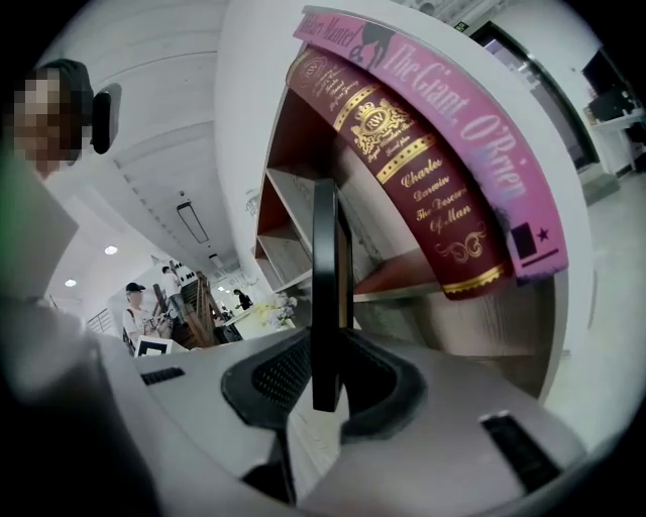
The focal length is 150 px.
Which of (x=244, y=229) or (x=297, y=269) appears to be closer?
(x=297, y=269)

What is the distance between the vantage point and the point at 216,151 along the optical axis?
1.26 meters

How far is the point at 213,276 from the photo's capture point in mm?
4272

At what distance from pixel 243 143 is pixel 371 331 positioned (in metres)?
0.93

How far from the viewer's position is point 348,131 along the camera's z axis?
80 mm

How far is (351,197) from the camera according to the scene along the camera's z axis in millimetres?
303

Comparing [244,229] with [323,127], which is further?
[244,229]

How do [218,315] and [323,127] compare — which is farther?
[218,315]

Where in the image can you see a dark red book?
[415, 173]

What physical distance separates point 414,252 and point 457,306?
0.13 m

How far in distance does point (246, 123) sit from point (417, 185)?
0.81 metres

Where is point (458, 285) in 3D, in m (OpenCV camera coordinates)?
(0.075, 0.017, 0.071)

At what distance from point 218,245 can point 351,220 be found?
4.17 meters

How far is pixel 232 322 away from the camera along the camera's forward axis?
103.9 cm

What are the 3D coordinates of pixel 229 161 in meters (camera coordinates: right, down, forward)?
(-0.748, -0.722, 0.938)

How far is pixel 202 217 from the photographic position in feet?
7.29

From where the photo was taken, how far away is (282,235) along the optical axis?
547 millimetres

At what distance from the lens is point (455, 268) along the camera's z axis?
69 millimetres
